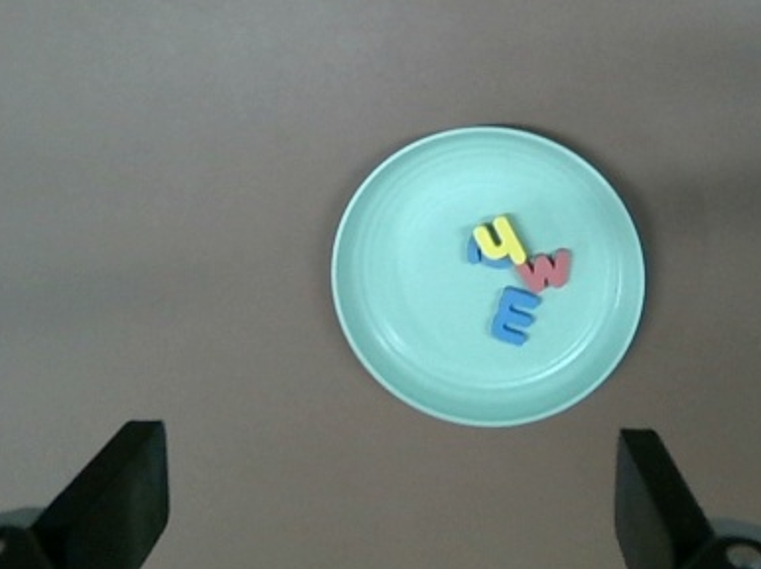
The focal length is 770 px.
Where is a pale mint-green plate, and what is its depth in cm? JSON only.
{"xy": [416, 306], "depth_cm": 51.9}
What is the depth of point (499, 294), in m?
0.510
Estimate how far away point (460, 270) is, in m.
0.510
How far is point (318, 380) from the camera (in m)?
0.540
